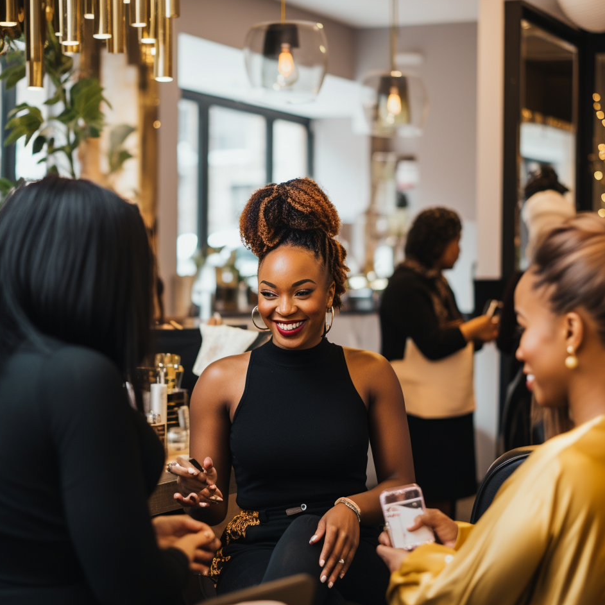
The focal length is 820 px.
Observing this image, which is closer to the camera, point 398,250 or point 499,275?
point 499,275

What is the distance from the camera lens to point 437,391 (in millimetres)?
3504

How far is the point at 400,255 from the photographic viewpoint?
7264 millimetres

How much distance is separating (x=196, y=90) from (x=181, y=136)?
16.7 inches

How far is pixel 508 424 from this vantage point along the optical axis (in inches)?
156

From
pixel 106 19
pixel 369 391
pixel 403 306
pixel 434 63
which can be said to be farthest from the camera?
pixel 434 63

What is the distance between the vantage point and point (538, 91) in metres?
4.83

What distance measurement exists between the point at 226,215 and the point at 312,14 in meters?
1.84

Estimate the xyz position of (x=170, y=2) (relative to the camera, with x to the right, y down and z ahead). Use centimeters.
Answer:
(-34, -77, 211)

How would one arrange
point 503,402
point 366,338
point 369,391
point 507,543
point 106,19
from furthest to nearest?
point 366,338
point 503,402
point 106,19
point 369,391
point 507,543

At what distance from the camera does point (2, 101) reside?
4.54 metres

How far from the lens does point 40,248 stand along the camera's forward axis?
1029 mm

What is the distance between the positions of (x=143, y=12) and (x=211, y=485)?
121cm

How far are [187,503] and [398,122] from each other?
3.74m

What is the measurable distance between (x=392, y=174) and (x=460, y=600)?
21.0 feet

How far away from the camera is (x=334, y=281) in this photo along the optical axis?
1.82m

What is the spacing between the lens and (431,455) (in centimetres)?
352

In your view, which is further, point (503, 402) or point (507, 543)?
point (503, 402)

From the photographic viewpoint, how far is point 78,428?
3.11 ft

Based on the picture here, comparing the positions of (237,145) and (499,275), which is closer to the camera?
(499,275)

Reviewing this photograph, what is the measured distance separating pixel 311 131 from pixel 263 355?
6.43 metres

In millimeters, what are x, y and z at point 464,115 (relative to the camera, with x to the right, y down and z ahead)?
(1310, -1512, 6604)

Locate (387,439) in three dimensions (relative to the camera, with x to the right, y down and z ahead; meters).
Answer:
(0.18, 0.29, 1.73)
